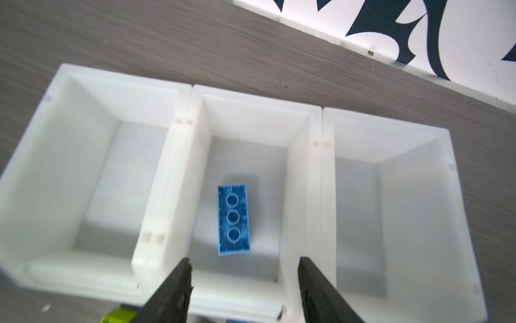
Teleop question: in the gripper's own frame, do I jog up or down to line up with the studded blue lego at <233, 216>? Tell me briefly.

You'd move down.

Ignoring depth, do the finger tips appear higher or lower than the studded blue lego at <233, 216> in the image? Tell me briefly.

The finger tips are lower in the image.

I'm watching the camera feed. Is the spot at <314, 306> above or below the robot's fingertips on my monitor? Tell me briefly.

The spot at <314, 306> appears below the robot's fingertips in the image.

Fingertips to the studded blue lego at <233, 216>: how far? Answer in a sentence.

Measured from the fingertips, the studded blue lego at <233, 216> is 9.2 centimeters away.

